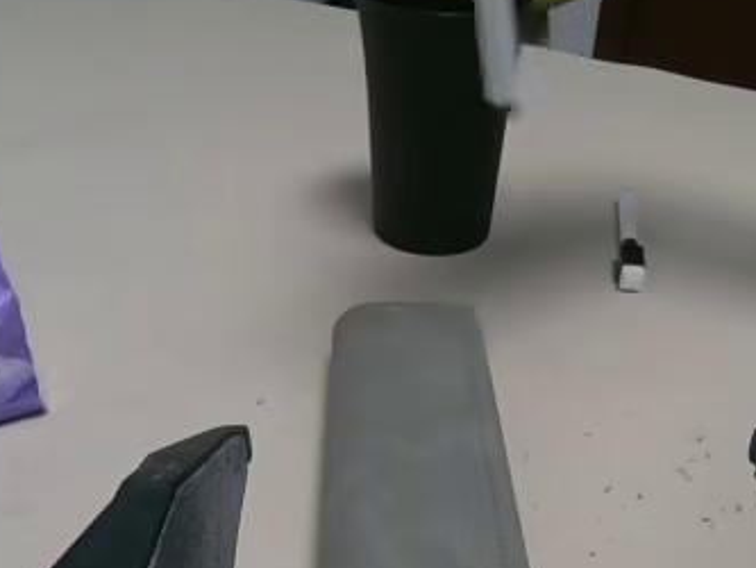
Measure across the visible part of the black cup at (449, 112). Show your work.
Actual span ≈ 5.9 cm
Edge pixels: (372, 119), (501, 109)
Span in pixels = √((501 − 372)² + (119 − 109)²) = 129 px
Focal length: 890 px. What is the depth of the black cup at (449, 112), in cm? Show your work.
Depth = focal length × actual span / span in pixels = 890 × 5.9 / 129 = 40.7 cm
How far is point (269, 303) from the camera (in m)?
0.40
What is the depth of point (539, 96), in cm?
67.0
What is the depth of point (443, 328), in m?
0.34
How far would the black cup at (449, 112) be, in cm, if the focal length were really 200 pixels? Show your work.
Depth = focal length × actual span / span in pixels = 200 × 5.9 / 129 = 9.1 cm
